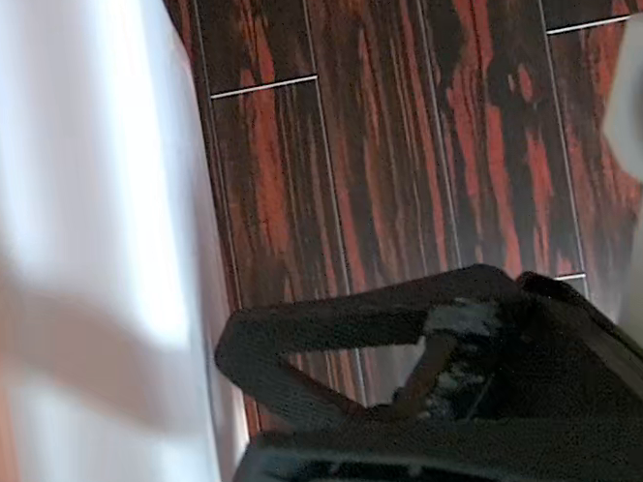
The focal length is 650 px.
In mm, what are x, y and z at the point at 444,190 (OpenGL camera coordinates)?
(111, 50, -707)

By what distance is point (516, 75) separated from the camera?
2.325 feet

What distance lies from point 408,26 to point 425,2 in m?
0.028

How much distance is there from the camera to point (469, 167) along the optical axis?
70.8 centimetres

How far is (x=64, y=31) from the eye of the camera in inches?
3.24

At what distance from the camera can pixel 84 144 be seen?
85 millimetres

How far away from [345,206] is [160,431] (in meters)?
0.608

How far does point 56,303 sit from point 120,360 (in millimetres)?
12

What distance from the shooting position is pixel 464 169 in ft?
2.322

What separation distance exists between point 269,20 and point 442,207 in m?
0.248

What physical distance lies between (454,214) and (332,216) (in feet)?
0.382

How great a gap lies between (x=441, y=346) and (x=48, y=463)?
12.3 cm

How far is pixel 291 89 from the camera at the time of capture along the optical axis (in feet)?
2.251

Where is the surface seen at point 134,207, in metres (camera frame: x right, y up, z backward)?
(-0.026, 0.004, -0.089)

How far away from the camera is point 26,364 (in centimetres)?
8.6

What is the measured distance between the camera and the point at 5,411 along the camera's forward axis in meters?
0.087

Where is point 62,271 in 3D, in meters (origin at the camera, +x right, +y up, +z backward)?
(-0.036, -0.004, -0.086)

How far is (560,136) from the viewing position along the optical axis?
715 millimetres
